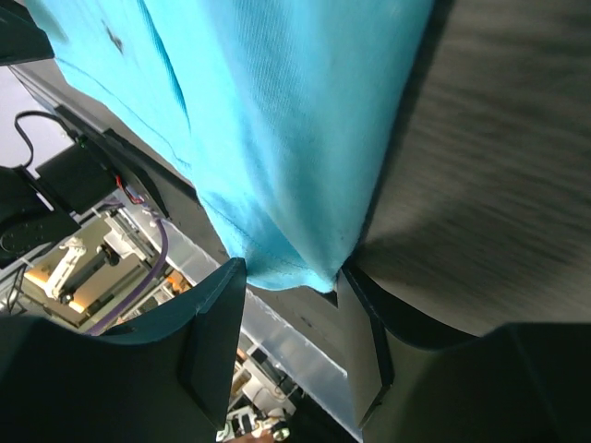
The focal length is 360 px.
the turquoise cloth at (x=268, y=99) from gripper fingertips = 3 in
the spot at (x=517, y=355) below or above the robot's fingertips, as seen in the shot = below
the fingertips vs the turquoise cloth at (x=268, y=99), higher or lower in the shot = lower
